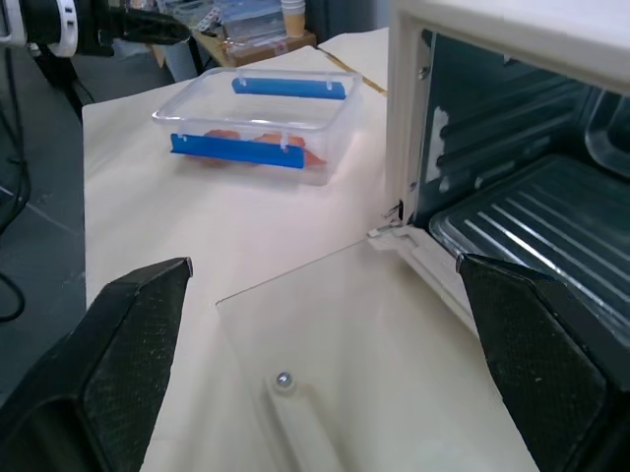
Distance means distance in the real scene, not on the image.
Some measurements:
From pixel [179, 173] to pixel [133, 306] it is 39.0 cm.
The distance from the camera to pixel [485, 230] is 26.5 cm.
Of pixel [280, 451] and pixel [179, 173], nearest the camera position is pixel [280, 451].
